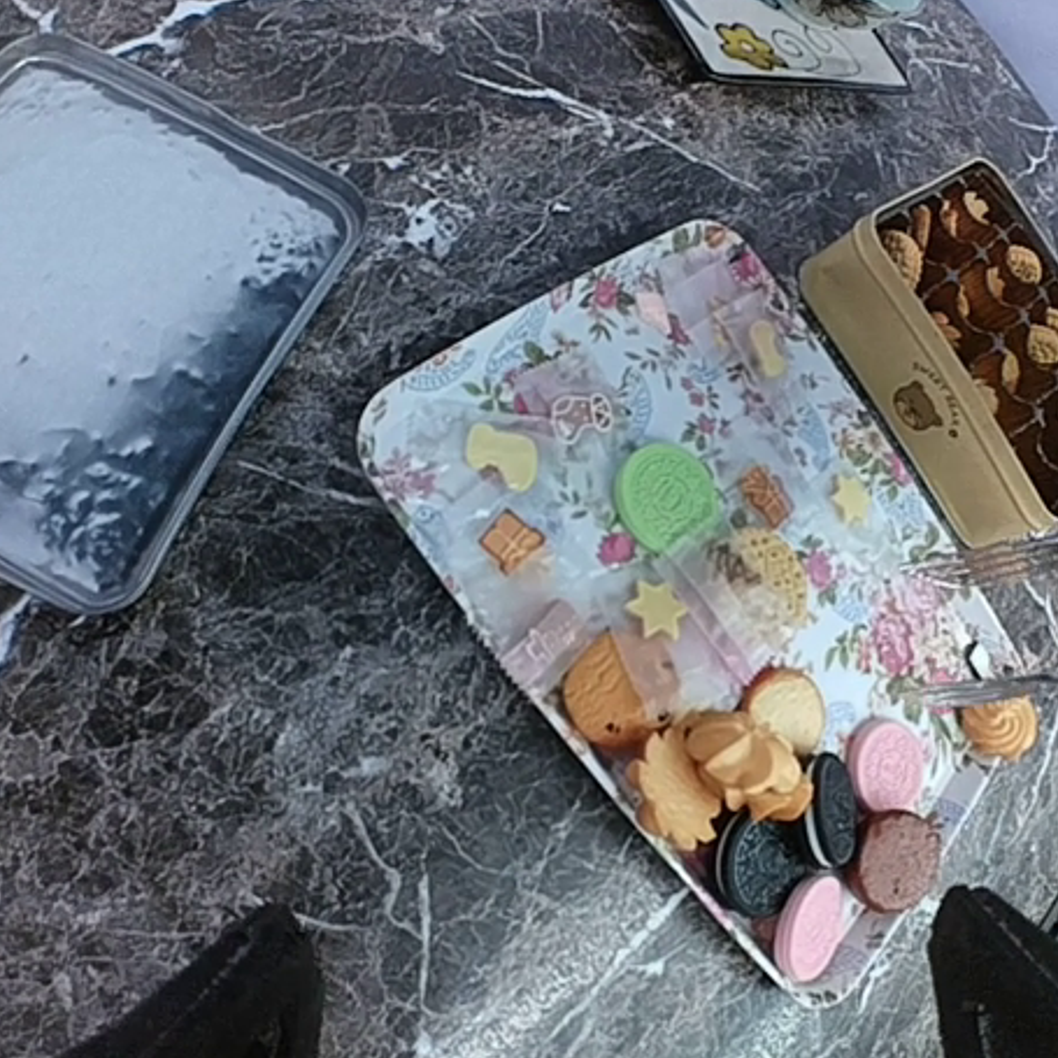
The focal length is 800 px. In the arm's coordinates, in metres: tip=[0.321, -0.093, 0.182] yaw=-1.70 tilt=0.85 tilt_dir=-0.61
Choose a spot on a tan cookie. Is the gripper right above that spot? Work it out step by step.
Tan cookie: at (680, 808)
Where the gripper would land: (380, 844)
Gap right in the picture ≈ 0.098 m
Gap up in the picture ≈ 0.012 m
Picture right, in the arm's axes = (cos(yaw), sin(yaw)) = (cos(-1.70), sin(-1.70)) = (-0.129, -0.992)
Picture up, in the arm's axes = (-sin(yaw), cos(yaw)) = (0.992, -0.129)
Move = gap right × picture right + gap up × picture up = 0.098 × (-0.129, -0.992) + 0.012 × (0.992, -0.129) = (-0.001, -0.099) m
New position = tip + move = (0.321, -0.093) + (-0.001, -0.099) = (0.320, -0.192) m
Length of the move = √((-0.001)² + (-0.099)²) = 0.099 m
Lined up (within 0.02 m)? 0.099 ≥ 0.02, so no
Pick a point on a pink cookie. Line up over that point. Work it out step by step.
Pink cookie: at (808, 935)
Where the gripper would land: (380, 844)
Gap right in the picture ≈ 0.158 m
Gap up in the picture ≈ -0.044 m
Picture right, in the arm's axes = (cos(yaw), sin(yaw)) = (cos(-1.70), sin(-1.70)) = (-0.129, -0.992)
Picture up, in the arm's axes = (-sin(yaw), cos(yaw)) = (0.992, -0.129)
Move = gap right × picture right + gap up × picture up = 0.158 × (-0.129, -0.992) + (-0.044) × (0.992, -0.129) = (-0.064, -0.151) m
New position = tip + move = (0.321, -0.093) + (-0.064, -0.151) = (0.257, -0.244) m
Length of the move = √((-0.064)² + (-0.151)²) = 0.164 m
Lined up before moving (within 0.02 m)? 0.164 ≥ 0.02, so no
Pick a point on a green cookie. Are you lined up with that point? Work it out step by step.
Green cookie: at (663, 487)
Where the gripper would land: (380, 844)
Gap right in the picture ≈ 0.099 m
Gap up in the picture ≈ 0.130 m
Picture right, in the arm's axes = (cos(yaw), sin(yaw)) = (cos(-1.70), sin(-1.70)) = (-0.129, -0.992)
Picture up, in the arm's axes = (-sin(yaw), cos(yaw)) = (0.992, -0.129)
Move = gap right × picture right + gap up × picture up = 0.099 × (-0.129, -0.992) + 0.130 × (0.992, -0.129) = (0.116, -0.115) m
New position = tip + move = (0.321, -0.093) + (0.116, -0.115) = (0.437, -0.208) m
Length of the move = √(0.116² + (-0.115)²) = 0.163 m
Lined up (within 0.02 m)? 0.163 ≥ 0.02, so no
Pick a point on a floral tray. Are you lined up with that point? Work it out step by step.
Floral tray: at (654, 324)
Where the gripper would land: (380, 844)
Gap right in the picture ≈ 0.101 m
Gap up in the picture ≈ 0.207 m
Picture right, in the arm's axes = (cos(yaw), sin(yaw)) = (cos(-1.70), sin(-1.70)) = (-0.129, -0.992)
Picture up, in the arm's axes = (-sin(yaw), cos(yaw)) = (0.992, -0.129)
Move = gap right × picture right + gap up × picture up = 0.101 × (-0.129, -0.992) + 0.207 × (0.992, -0.129) = (0.192, -0.127) m
New position = tip + move = (0.321, -0.093) + (0.192, -0.127) = (0.513, -0.220) m
Length of the move = √(0.192² + (-0.127)²) = 0.230 m
Lined up (within 0.02 m)? 0.230 ≥ 0.02, so no
